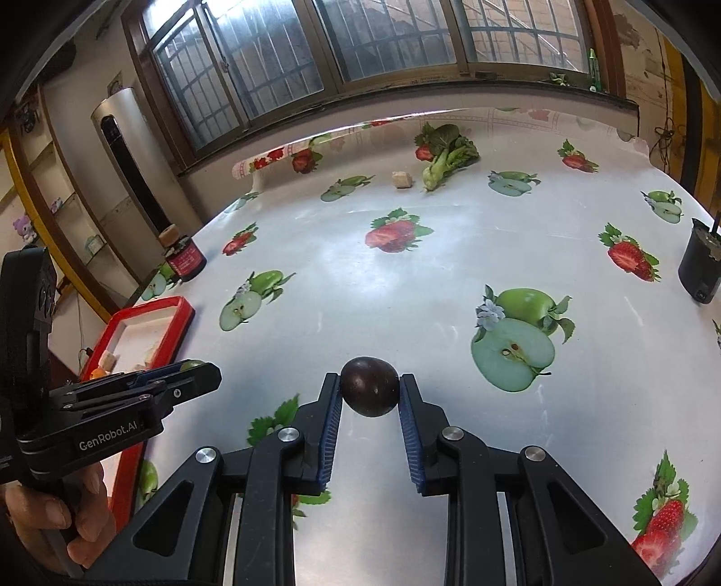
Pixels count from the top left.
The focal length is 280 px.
The real width of the dark purple grape is roughly 0.025 m.
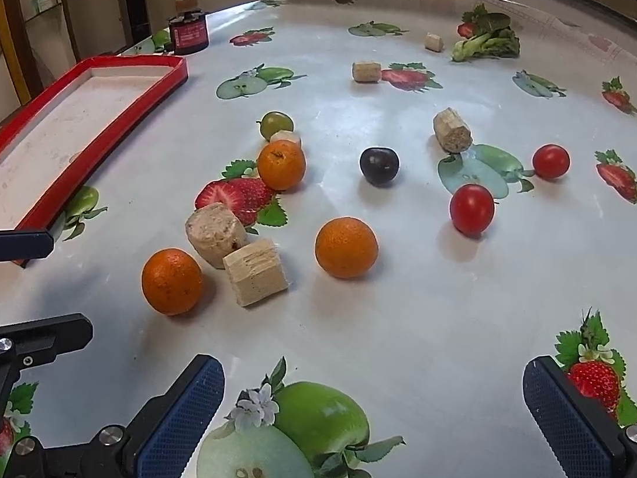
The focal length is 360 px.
The real width of one of the tomatoes is roughly 0.031 m.
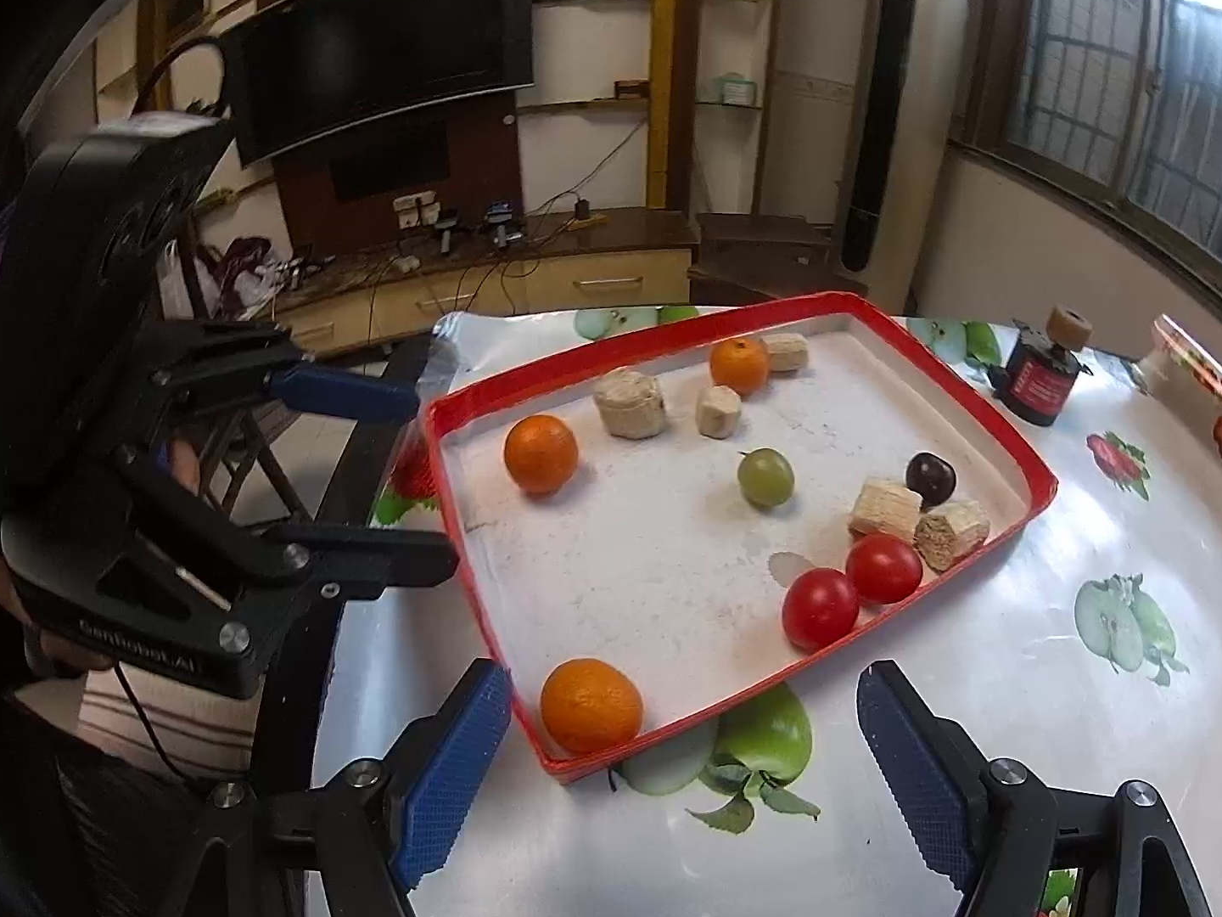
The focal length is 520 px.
The real width of the green fruit is roughly 0.026 m.
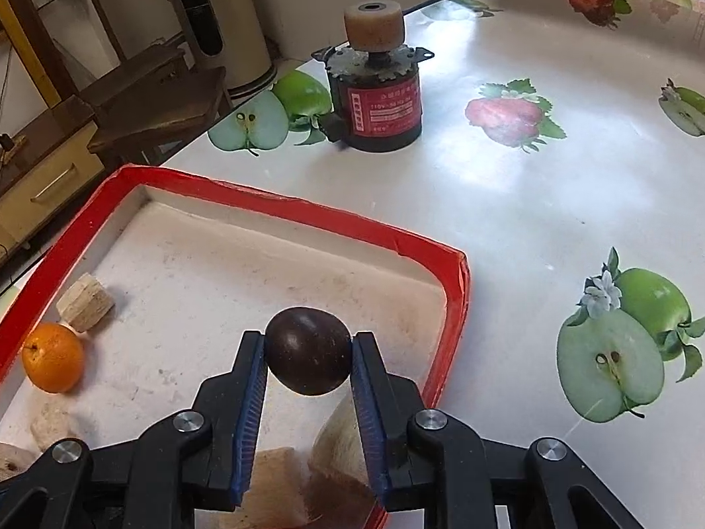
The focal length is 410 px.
The real width of the dark plum is roughly 0.026 m.
